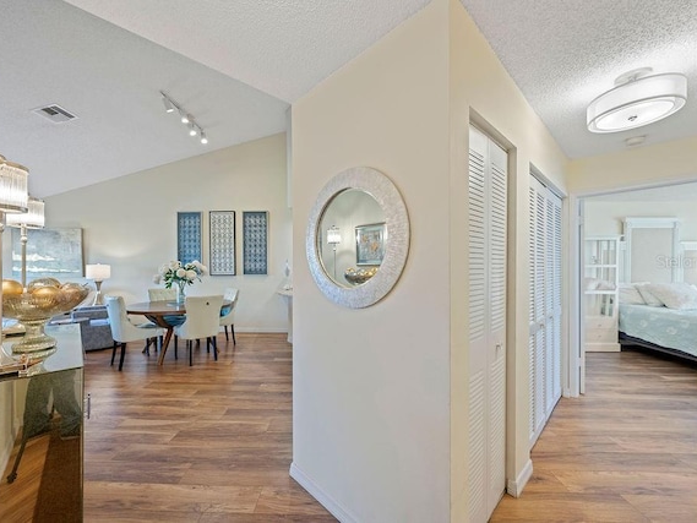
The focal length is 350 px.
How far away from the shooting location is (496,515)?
1.82 m

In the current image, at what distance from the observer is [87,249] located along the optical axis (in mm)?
6256

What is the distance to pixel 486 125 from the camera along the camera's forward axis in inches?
64.0

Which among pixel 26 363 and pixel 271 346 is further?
pixel 271 346

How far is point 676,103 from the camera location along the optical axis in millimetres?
1778

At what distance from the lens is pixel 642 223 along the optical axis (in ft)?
18.6

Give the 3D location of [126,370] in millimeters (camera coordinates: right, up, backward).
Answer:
(-2659, -1305, -4054)

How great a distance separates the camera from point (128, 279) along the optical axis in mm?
6305

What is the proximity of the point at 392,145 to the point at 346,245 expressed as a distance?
0.52 metres

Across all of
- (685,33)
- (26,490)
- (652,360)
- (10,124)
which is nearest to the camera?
(26,490)

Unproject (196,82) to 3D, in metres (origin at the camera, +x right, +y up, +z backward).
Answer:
(-1.79, 2.10, -4.01)

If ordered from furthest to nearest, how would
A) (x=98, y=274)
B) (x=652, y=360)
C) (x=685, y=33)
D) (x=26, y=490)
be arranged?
(x=98, y=274) > (x=652, y=360) > (x=685, y=33) > (x=26, y=490)

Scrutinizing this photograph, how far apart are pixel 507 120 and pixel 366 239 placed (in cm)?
99

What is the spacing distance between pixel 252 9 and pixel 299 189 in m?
0.89

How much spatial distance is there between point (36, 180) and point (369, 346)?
6.71m

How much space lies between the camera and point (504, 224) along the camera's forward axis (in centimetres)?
191

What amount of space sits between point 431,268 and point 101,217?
6.99 m

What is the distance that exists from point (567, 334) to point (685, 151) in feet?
5.74

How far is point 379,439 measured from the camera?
1.54 metres

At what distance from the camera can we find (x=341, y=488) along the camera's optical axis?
1738 mm

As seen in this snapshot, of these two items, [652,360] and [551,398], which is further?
[652,360]

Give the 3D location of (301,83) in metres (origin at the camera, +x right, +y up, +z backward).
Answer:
(-0.26, 0.98, -1.90)

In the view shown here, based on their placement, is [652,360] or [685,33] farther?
[652,360]
